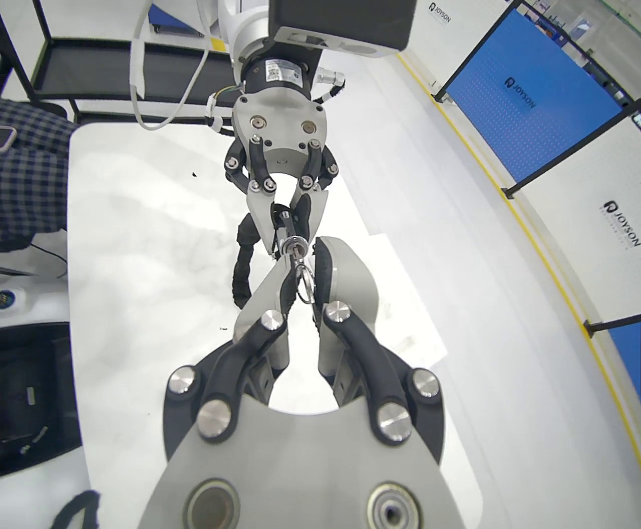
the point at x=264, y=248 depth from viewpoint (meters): 0.49
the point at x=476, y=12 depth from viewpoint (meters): 2.40
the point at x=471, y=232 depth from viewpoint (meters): 2.00
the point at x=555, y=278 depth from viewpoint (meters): 2.32
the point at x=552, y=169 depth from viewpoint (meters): 2.29
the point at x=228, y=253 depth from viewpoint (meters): 0.46
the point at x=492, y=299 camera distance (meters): 1.71
